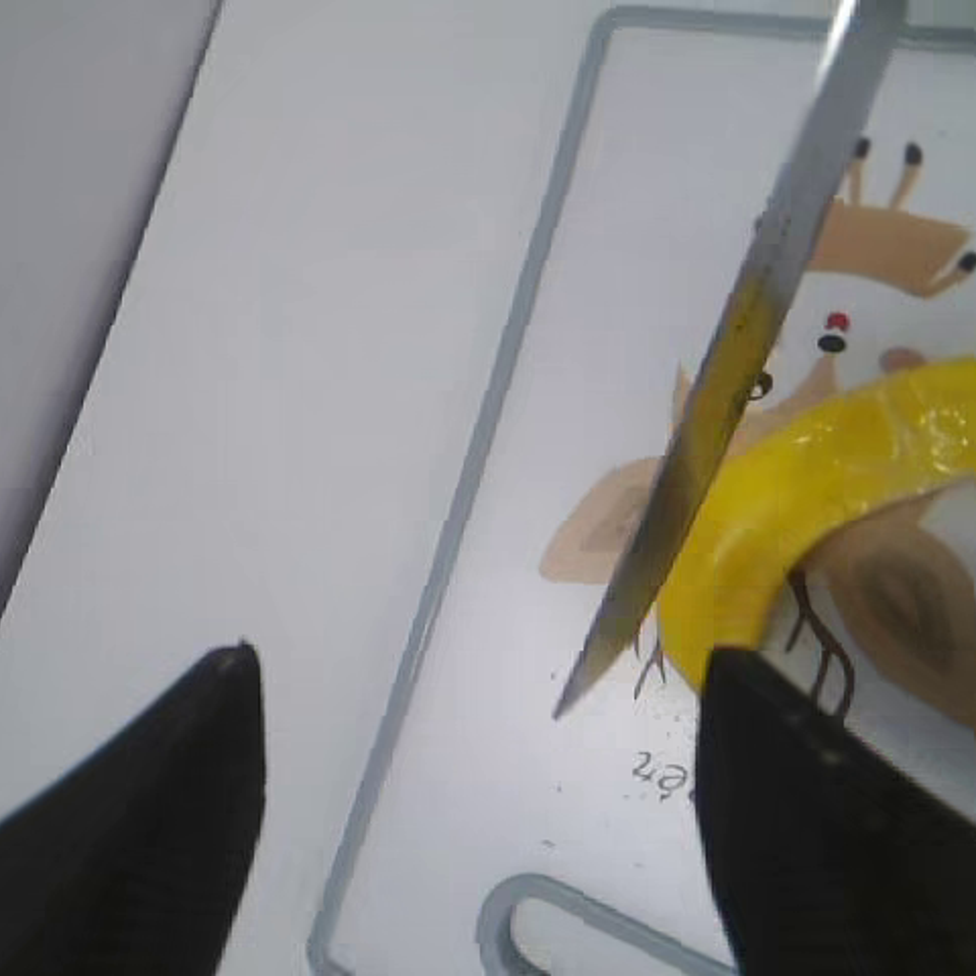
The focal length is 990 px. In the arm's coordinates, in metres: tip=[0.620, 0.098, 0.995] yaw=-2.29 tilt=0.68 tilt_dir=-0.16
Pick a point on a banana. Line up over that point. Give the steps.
Banana: at (861, 478)
Where the gripper would land: (733, 692)
Error right in the picture ≈ 0.041 m
Error up in the picture ≈ 0.059 m
Picture right, in the arm's axes = (cos(yaw), sin(yaw)) = (cos(-2.29), sin(-2.29)) = (-0.659, -0.752)
Picture up, in the arm's axes = (-sin(yaw), cos(yaw)) = (0.752, -0.659)
Move = error right * picture right + error up * picture up = 0.041 * (-0.659, -0.752) + 0.059 * (0.752, -0.659) = (0.017, -0.070) m
New position = tip + move = (0.620, 0.098) + (0.017, -0.070) = (0.637, 0.028) m
Length of the move = sqrt(0.017^2 + (-0.070)^2) = 0.072 m
Lined up before moving (within 0.02 m)? 0.072 >= 0.02, so no
